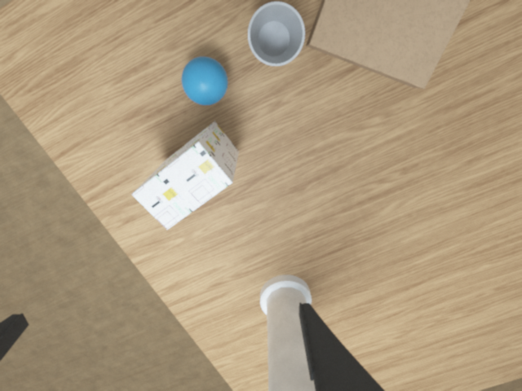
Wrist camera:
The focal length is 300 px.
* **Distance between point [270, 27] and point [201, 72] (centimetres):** 11
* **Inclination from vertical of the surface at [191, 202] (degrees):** 90
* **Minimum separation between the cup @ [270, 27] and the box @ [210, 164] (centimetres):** 10
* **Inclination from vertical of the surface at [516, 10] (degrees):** 90
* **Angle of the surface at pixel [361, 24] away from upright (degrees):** 90
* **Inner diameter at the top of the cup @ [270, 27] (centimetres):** 6
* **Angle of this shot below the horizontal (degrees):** 67
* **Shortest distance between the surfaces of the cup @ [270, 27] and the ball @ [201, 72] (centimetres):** 4
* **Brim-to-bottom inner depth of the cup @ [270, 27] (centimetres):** 5
